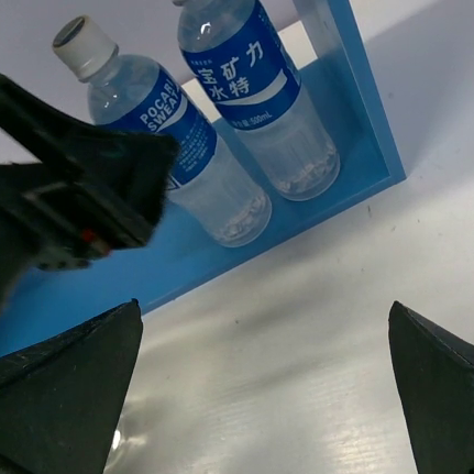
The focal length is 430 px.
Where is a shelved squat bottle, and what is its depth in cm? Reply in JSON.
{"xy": [133, 94], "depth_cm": 26.9}
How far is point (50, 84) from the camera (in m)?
0.575
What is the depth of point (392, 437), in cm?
27.9
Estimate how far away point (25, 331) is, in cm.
48.2
